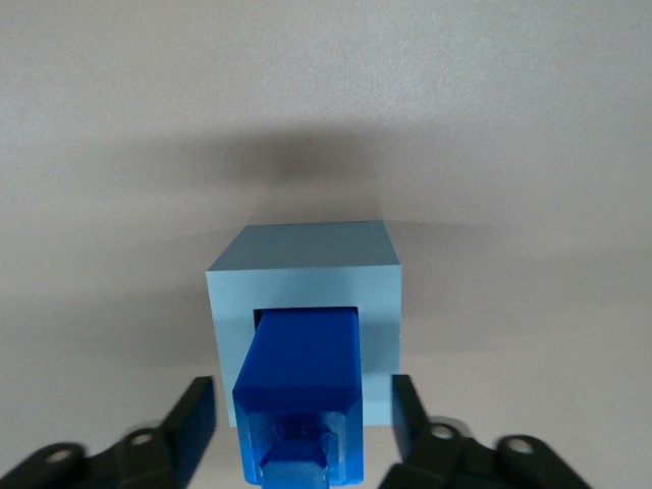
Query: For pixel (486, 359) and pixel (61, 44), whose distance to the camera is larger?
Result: Pixel (486, 359).
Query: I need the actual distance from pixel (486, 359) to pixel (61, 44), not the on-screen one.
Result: 33.5 cm.
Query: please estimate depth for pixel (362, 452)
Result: 14.0 cm.
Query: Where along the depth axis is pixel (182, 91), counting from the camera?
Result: 23.0 cm.
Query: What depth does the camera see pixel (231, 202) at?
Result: 24.9 cm.
